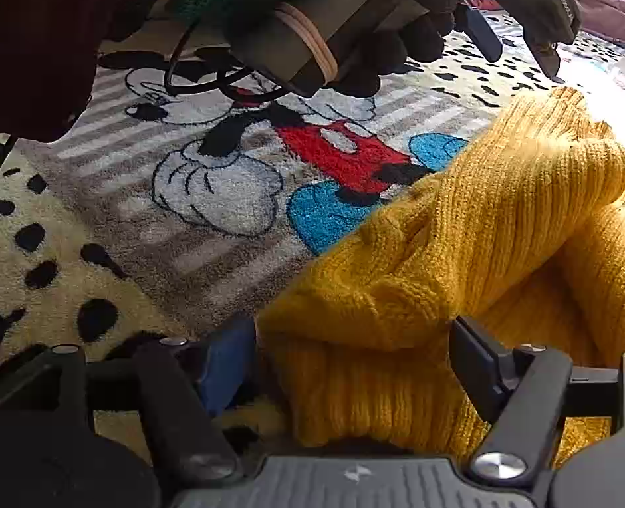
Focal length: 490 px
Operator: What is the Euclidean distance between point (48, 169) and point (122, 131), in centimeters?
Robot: About 5.8 cm
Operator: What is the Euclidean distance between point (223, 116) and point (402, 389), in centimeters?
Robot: About 22.9 cm
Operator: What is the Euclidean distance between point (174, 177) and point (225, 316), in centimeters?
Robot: About 9.7 cm
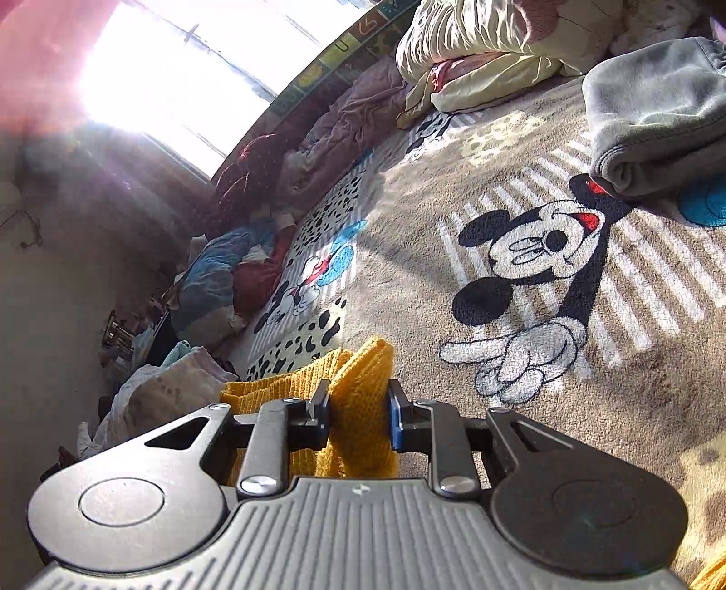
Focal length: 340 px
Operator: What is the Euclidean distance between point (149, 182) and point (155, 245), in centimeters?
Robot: About 40.9 cm
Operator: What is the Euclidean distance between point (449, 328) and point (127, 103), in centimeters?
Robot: About 213.7 cm
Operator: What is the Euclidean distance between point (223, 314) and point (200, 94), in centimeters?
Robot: About 131.0 cm
